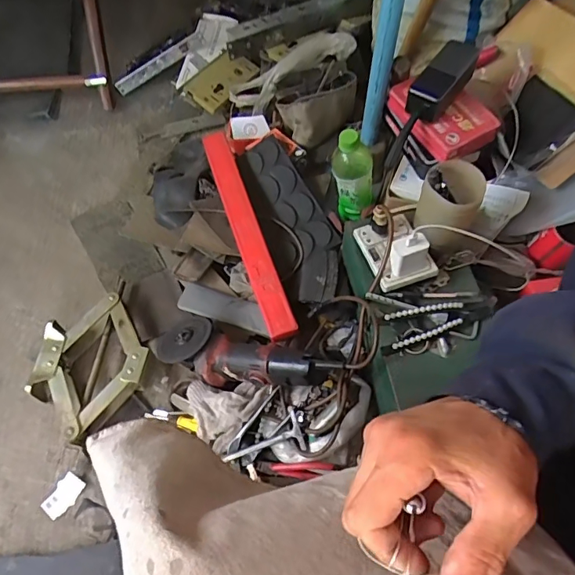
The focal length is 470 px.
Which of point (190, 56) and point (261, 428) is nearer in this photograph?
point (261, 428)

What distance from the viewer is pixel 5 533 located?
651 mm

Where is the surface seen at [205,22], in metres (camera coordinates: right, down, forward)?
(-0.161, -0.520, 0.931)

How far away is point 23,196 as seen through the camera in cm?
88.9

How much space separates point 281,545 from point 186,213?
0.635 metres

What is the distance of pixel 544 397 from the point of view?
283mm

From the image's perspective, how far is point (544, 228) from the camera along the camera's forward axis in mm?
657

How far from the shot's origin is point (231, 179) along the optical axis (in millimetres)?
791

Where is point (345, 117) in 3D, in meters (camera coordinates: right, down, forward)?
(0.100, -0.291, 0.813)

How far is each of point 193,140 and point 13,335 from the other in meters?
0.474

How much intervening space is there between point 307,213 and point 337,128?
0.162 m

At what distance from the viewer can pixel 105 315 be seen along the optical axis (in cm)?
76.1

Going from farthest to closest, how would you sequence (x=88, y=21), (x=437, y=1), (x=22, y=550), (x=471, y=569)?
(x=88, y=21), (x=22, y=550), (x=437, y=1), (x=471, y=569)

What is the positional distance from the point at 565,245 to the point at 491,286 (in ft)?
0.403

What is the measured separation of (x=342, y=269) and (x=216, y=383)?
0.883 feet

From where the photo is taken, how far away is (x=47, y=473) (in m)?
0.691

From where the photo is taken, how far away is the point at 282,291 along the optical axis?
0.736 meters

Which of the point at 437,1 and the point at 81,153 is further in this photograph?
the point at 81,153

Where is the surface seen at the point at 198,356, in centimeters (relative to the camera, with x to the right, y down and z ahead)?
(-13.3, 10.3, 71.1)

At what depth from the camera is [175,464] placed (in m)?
0.388

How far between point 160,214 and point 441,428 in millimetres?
696

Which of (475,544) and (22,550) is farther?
(22,550)

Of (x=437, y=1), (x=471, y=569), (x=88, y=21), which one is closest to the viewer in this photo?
(x=471, y=569)
